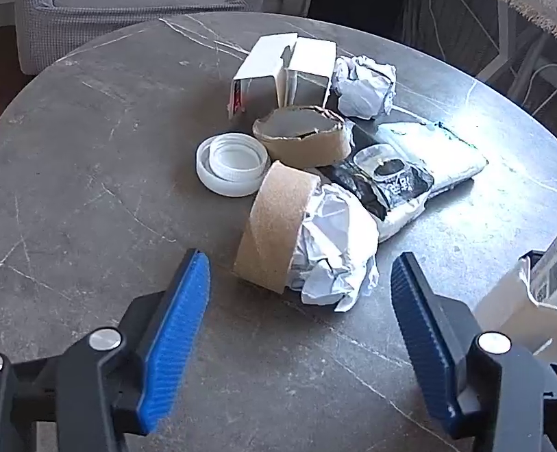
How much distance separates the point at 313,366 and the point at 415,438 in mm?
52

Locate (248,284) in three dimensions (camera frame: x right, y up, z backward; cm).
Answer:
(-1.3, -2.6, -18.5)

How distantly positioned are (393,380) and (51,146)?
0.694ft

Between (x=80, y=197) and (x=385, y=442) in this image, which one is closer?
(x=385, y=442)

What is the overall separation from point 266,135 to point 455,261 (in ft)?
0.41

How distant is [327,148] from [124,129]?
0.400 ft

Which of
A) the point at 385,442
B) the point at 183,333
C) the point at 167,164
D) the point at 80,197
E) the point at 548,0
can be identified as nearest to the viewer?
the point at 183,333

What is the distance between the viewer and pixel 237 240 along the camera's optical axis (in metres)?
0.20

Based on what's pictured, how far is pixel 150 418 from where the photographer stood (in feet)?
0.24

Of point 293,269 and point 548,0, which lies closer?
point 293,269

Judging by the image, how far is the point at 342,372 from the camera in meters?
0.17

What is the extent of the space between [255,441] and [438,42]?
5.581 feet

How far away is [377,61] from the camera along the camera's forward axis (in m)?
0.38

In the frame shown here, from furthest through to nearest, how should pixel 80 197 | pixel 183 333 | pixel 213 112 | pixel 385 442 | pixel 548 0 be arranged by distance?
pixel 548 0
pixel 213 112
pixel 80 197
pixel 385 442
pixel 183 333

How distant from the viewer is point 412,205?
0.691 ft

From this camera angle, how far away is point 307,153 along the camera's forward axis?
210mm

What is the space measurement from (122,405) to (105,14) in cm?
102.8

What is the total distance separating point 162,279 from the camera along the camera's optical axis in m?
0.18

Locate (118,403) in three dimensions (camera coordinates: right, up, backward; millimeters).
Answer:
(-30, -35, -71)

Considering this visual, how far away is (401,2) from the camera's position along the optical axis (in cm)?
154.4

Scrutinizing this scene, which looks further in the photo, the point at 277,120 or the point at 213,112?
the point at 213,112

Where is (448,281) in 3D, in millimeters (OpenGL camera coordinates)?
(88, -32, -207)

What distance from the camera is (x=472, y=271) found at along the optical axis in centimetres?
21.5
